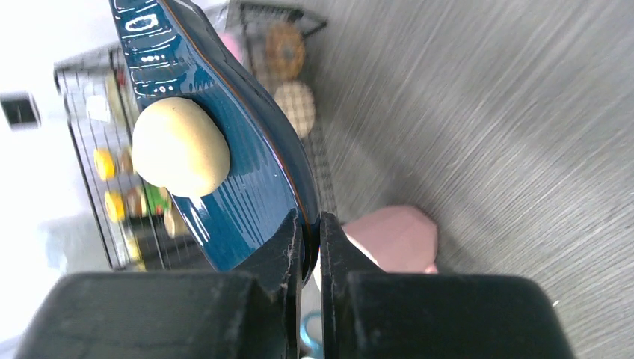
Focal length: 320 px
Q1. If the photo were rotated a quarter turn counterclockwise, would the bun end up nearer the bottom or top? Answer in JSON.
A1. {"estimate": "bottom"}

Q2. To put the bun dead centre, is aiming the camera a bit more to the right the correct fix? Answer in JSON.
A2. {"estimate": "no"}

